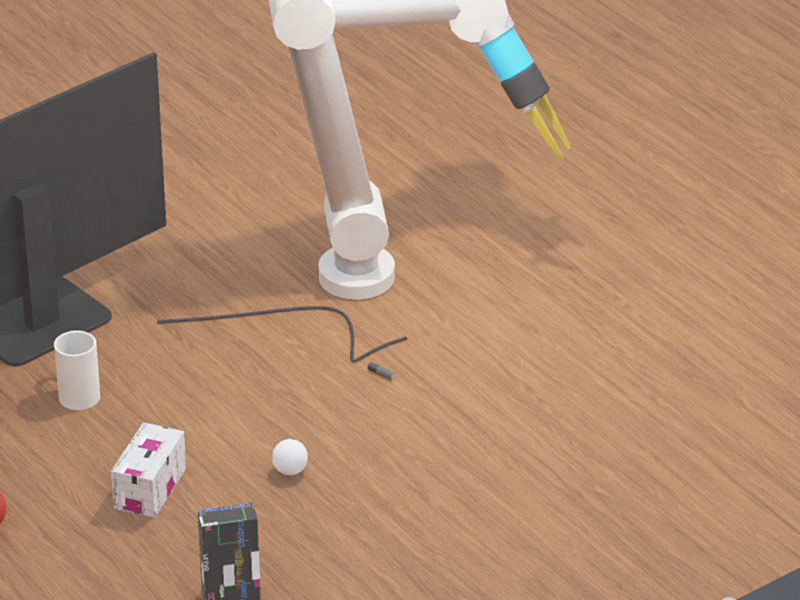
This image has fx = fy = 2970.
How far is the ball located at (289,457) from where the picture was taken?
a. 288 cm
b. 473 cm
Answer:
b.
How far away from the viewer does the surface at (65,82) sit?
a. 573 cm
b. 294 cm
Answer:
a.
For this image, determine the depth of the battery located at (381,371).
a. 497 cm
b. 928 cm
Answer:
a.
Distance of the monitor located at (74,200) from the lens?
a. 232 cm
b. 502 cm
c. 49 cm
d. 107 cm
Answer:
b.
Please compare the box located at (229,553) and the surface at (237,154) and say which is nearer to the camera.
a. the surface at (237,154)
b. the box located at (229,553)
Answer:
b.
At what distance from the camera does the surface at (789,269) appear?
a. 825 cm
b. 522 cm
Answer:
b.
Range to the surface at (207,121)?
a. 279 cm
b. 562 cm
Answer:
b.
